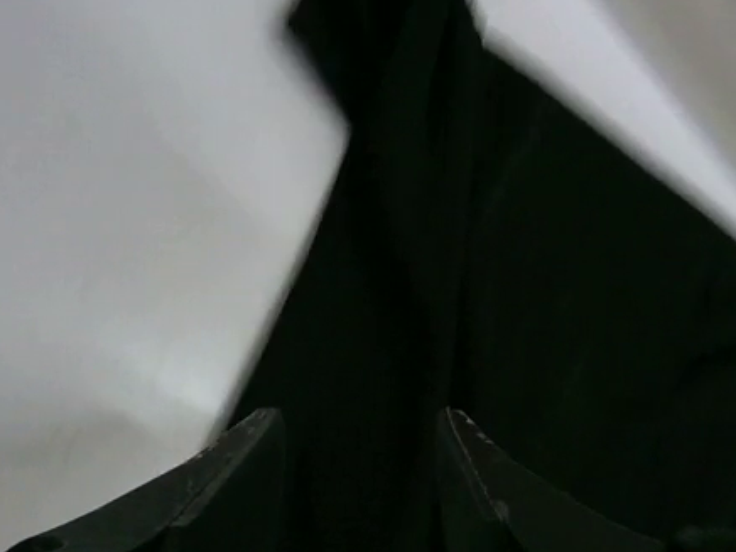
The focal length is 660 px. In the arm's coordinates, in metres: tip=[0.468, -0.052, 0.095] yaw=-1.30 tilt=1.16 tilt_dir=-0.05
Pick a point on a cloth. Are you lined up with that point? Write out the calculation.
Cloth: at (500, 270)
Spot straight below the gripper: (228, 437)
Offset right in the image ≈ 0.115 m
Offset up in the image ≈ 0.072 m
Image right, in the arm's axes = (cos(yaw), sin(yaw)) = (cos(-1.30), sin(-1.30)) = (0.267, -0.964)
Image up, in the arm's axes = (-sin(yaw), cos(yaw)) = (0.964, 0.267)
Move = offset right * image right + offset up * image up = 0.115 * (0.267, -0.964) + 0.072 * (0.964, 0.267) = (0.100, -0.092) m
Goal = tip + move = (0.468, -0.052) + (0.100, -0.092) = (0.568, -0.144) m
Distance to move = sqrt(0.100^2 + (-0.092)^2) = 0.136 m
Lined up (within 0.02 m)? 0.136 >= 0.02, so no
